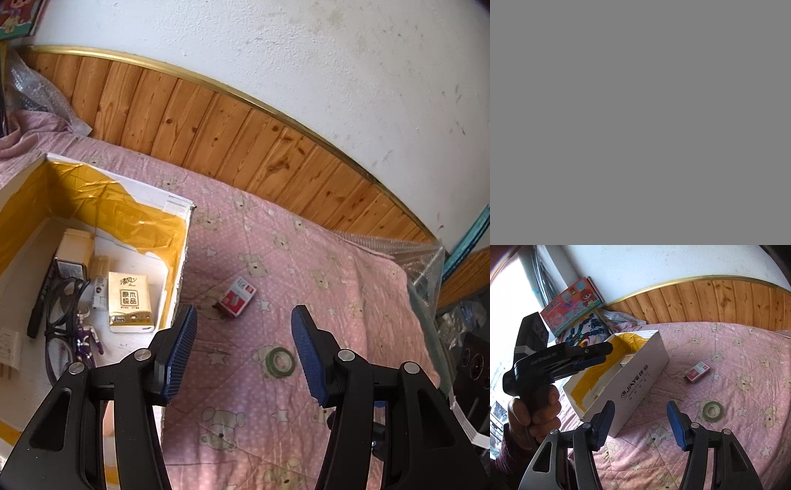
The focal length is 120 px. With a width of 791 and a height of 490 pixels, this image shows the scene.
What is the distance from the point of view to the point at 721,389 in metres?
0.236

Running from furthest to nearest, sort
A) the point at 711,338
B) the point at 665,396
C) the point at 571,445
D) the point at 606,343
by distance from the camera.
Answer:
the point at 711,338
the point at 665,396
the point at 606,343
the point at 571,445

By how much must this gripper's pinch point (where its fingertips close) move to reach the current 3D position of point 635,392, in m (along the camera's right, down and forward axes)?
(-0.012, 0.014, 0.159)

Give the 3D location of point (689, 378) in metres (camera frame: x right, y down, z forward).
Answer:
(0.129, 0.016, 0.287)

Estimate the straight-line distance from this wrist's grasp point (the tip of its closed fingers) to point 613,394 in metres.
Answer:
0.123

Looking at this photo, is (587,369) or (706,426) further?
(587,369)

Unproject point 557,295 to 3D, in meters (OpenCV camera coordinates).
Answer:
(-0.854, -0.794, 0.754)

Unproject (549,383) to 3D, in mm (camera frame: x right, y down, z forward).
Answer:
(-131, 16, 128)

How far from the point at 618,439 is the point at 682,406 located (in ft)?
0.601

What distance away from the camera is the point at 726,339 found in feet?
1.090

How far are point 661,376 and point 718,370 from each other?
0.570 feet

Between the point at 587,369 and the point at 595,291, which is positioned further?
the point at 595,291

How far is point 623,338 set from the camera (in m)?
0.446

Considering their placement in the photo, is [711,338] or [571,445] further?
[711,338]

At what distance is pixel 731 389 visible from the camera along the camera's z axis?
0.714 ft

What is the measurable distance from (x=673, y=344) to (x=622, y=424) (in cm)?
35.0

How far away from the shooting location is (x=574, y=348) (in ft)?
0.373

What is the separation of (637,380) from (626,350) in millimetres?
254

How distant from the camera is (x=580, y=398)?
1.281ft

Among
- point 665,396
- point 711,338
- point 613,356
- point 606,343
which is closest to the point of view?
point 606,343

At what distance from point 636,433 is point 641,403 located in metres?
0.087

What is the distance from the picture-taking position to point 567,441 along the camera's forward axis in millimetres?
60

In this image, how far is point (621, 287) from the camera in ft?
1.935

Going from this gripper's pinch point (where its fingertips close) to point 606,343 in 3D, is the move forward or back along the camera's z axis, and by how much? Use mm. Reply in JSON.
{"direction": "forward", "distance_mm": 23}

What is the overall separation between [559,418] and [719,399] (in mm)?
620

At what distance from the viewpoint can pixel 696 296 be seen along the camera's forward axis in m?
0.401

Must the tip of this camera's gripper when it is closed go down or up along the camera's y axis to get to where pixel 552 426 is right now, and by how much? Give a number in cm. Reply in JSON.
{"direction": "down", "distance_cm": 4.3}
